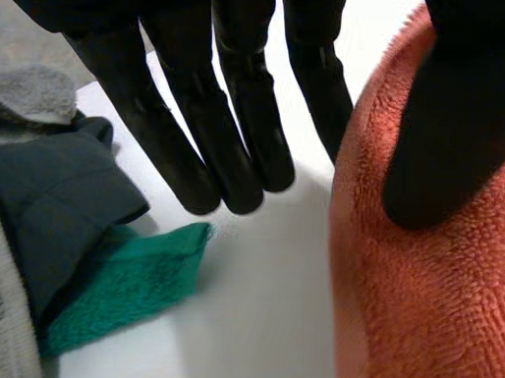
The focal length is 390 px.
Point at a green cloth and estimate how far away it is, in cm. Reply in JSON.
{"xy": [124, 281], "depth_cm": 16.2}
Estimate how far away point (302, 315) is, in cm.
13.9
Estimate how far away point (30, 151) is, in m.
0.187
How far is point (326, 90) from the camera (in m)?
0.145
